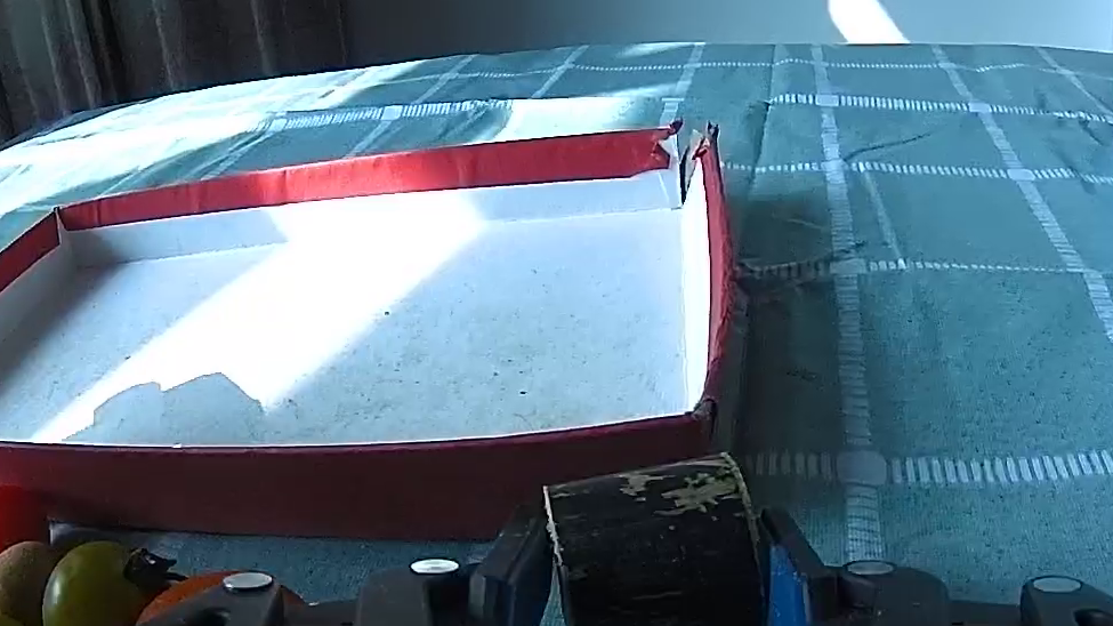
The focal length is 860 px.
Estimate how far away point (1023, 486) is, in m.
0.197
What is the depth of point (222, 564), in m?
0.192
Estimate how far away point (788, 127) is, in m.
0.441
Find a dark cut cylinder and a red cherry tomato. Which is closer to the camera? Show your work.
Dark cut cylinder: at (656, 553), depth ~ 12.2 cm
Red cherry tomato: at (9, 518), depth ~ 18.0 cm
Depths: 12.2 < 18.0
Closer to the camera: dark cut cylinder
